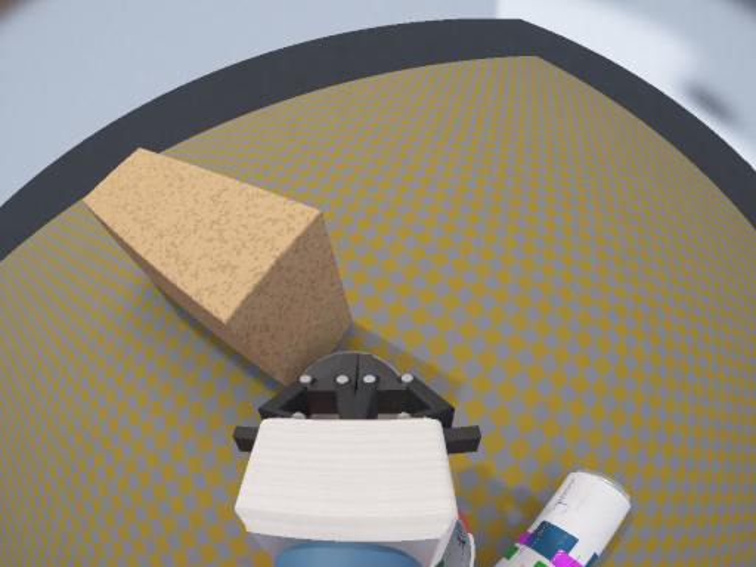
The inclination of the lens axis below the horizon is 57 degrees.
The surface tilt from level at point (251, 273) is 1 degree.
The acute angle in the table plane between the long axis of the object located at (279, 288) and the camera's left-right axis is 31 degrees.
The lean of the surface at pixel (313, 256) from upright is 0 degrees.
